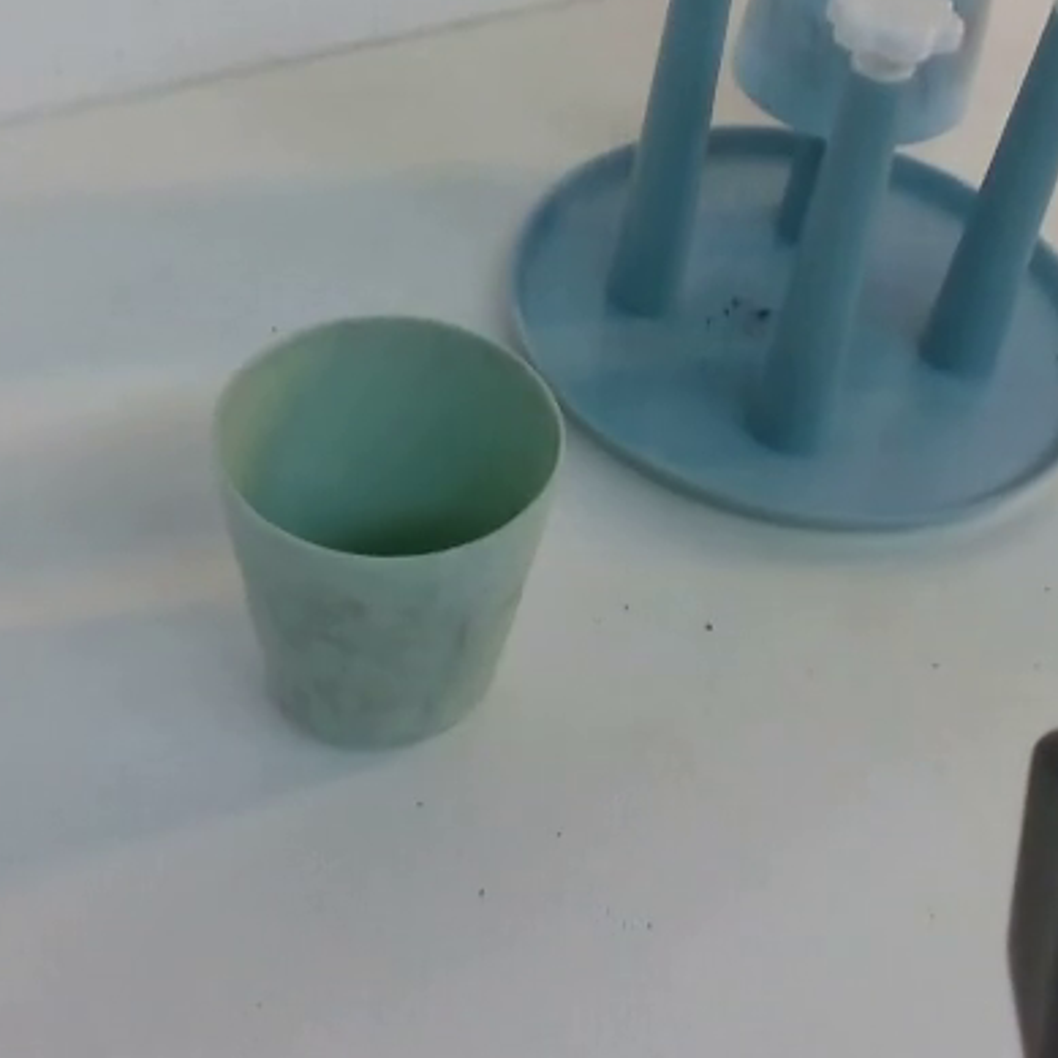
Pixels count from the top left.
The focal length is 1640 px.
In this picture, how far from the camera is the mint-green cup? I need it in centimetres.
approximately 41.5 cm
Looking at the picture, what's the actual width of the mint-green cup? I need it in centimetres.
approximately 6.8 cm
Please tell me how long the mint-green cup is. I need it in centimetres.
approximately 10.5 cm
